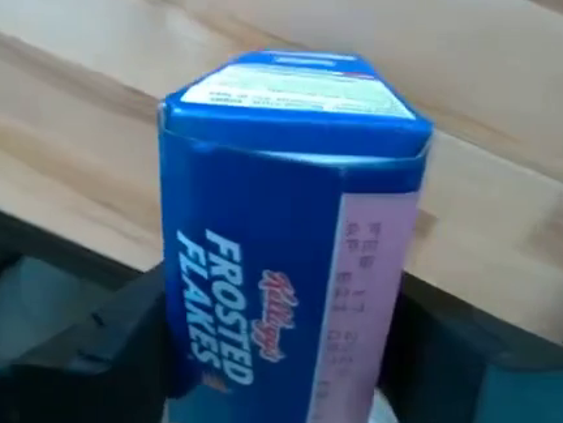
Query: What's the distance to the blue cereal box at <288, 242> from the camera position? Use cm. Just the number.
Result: 6.2
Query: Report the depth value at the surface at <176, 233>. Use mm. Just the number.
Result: 66
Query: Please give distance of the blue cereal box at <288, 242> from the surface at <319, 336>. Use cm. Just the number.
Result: 1.8
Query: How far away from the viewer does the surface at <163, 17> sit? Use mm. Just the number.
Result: 169
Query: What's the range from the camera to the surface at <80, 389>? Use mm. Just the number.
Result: 48
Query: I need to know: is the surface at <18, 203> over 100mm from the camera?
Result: Yes
